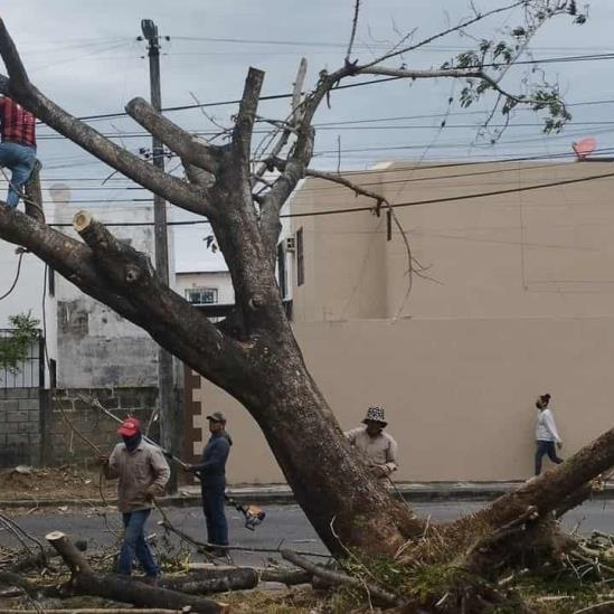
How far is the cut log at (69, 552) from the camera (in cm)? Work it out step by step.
Edge pixels: (52, 531), (86, 573)
Physical size ≈ 37.5 cm
Size in the image = √((86 - 52)² + (573 - 531)²) = 54 px
Focal length ≈ 1140 px
Depth = focal length × physical size / size in the image = 1140 × 37.5 / 54 = 791.7 cm
